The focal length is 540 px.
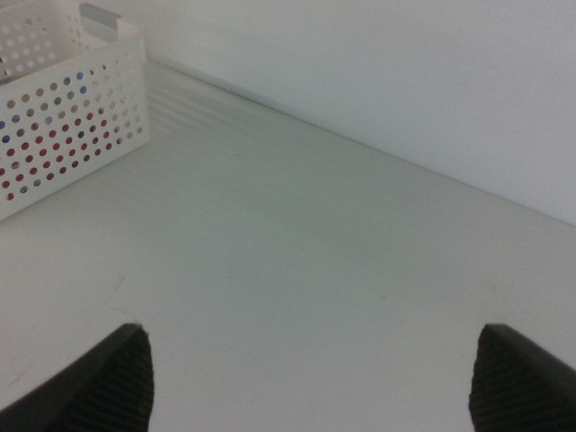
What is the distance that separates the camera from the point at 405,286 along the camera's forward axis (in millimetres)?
524

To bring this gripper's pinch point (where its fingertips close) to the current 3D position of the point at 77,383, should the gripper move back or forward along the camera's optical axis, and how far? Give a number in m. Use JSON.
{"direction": "back", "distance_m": 0.031}

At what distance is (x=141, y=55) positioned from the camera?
62.4 centimetres

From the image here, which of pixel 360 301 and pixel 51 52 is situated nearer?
pixel 360 301

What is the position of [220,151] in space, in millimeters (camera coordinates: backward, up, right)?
(-693, 82, -87)

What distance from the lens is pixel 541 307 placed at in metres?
0.504

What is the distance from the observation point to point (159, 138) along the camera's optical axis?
71.6 cm

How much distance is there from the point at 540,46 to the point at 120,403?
52.6 centimetres

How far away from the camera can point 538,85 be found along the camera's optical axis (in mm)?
531

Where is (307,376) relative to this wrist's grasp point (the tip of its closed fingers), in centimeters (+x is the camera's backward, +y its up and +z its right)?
(-33.0, -10.0, 1.0)

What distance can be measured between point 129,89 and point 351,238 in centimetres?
31.0

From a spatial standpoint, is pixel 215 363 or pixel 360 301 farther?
pixel 360 301

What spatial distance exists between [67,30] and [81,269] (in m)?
0.338

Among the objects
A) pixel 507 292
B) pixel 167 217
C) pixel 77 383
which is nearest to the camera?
pixel 77 383

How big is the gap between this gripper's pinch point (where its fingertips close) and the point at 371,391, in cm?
34.3

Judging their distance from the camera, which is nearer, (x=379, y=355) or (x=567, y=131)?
(x=379, y=355)

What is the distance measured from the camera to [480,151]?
610mm

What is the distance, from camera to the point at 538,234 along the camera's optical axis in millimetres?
580

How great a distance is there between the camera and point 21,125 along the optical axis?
53.4 cm

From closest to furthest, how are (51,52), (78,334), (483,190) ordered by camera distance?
1. (78,334)
2. (483,190)
3. (51,52)

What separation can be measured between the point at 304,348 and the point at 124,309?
0.171 m

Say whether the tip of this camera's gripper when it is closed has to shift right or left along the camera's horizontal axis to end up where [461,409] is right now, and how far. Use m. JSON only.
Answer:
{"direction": "right", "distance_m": 0.129}

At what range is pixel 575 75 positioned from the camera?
0.505 m

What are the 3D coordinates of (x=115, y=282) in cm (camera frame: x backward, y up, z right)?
(-52.5, -6.4, -16.6)

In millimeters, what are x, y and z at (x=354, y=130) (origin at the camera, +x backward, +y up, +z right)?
(-703, 111, 86)

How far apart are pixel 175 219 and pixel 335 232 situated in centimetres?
17.5

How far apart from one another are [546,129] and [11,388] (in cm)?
54.4
